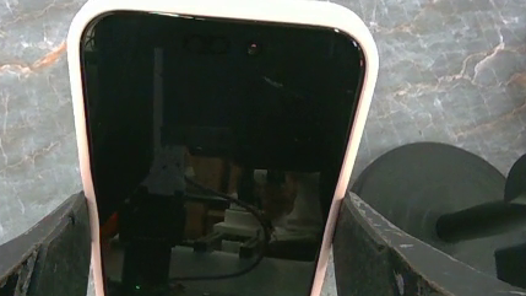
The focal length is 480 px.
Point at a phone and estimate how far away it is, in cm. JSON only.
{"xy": [221, 105], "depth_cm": 12.2}
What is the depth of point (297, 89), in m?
0.118
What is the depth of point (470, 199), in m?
0.283
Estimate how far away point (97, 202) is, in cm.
14.1
